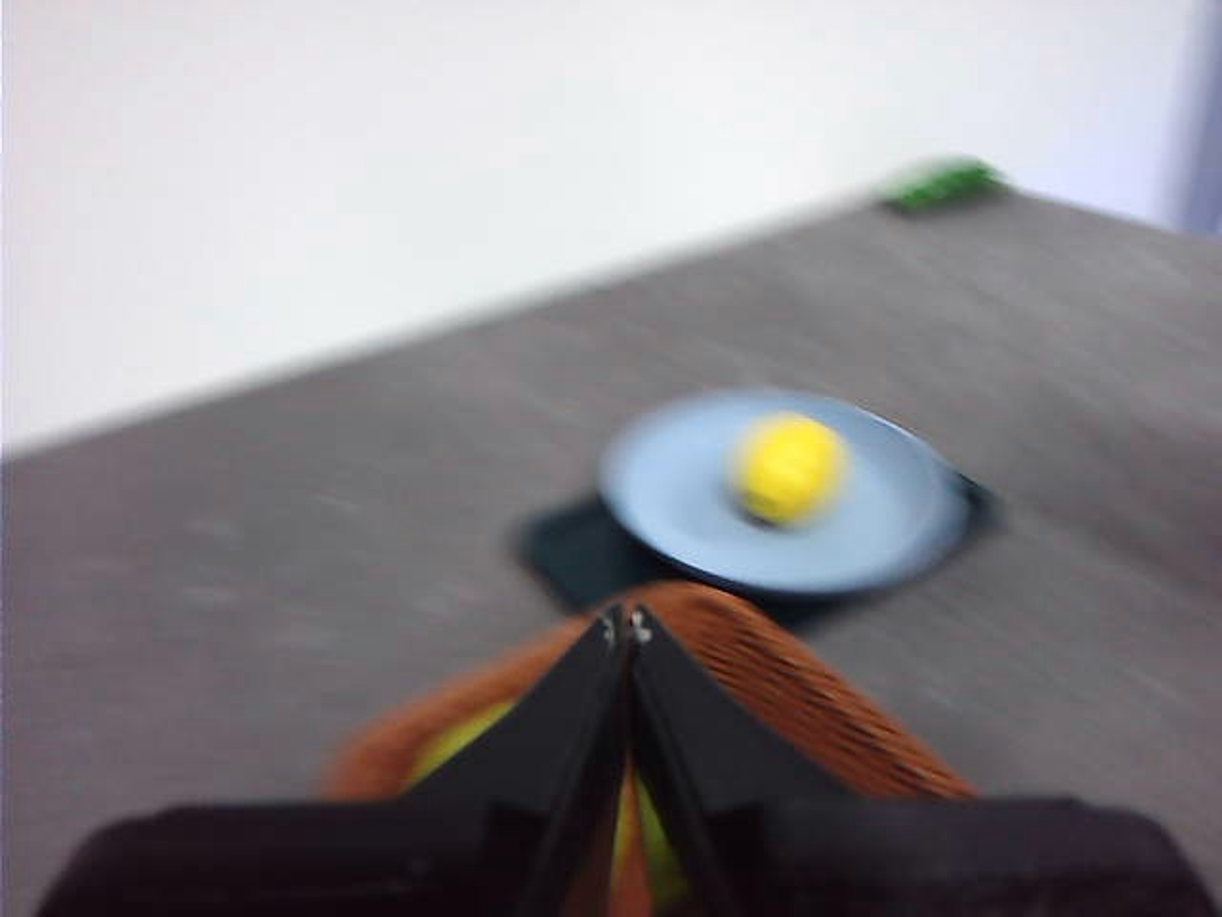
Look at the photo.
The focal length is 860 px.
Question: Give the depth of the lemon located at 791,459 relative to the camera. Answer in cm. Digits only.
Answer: 51.1

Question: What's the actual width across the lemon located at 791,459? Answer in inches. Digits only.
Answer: 2.5

